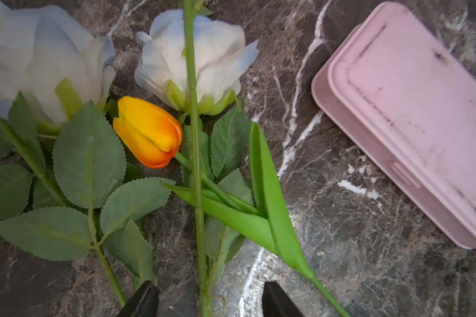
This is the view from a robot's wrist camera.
Q: Ignoring left-right and up-down, how far ahead of the fingers along the gripper's pointing direction is the orange tulip bud seen at (x=148, y=131)? Answer in a sentence.
A: I'd say 5 centimeters.
Q: left or right for the orange tulip bud seen at (x=148, y=131)
Tell me briefly.
A: Should be left.
Q: Give the lateral move that would center the gripper on the rose leaf-stalk seen at (x=106, y=266). Tell me briefly.
A: 7 centimeters left.
Q: Does the hand have to go higher or lower in its camera image to point at the white-bluish rose seen at (x=197, y=56)? Answer in a sentence.
A: Move the hand up.
Q: In image space from the wrist cam, does the gripper go up or down toward the orange tulip bud seen at (x=148, y=131)? Answer in a sentence.
A: It has to go up to point at the orange tulip bud seen at (x=148, y=131).
